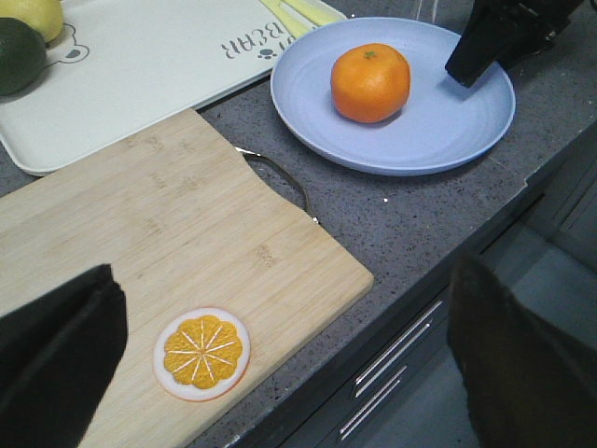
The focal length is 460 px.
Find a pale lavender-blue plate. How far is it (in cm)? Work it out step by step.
Position in the image: (438, 140)
Opposite edges: (271, 84), (515, 109)
Apparent span = √((515 − 271)² + (109 − 84)²) = 245 px
Actual span ≈ 22.1 cm
Depth = focal length × actual span ÷ apparent span = 460 × 22.1 ÷ 245 = 41.5 cm
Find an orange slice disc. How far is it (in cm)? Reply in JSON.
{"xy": [202, 353], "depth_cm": 28.0}
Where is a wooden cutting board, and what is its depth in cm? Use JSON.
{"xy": [187, 243], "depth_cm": 33.5}
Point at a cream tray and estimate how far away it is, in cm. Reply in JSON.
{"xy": [159, 65], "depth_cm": 49.4}
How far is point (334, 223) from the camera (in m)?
0.366
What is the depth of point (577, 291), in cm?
124.1
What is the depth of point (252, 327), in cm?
29.5
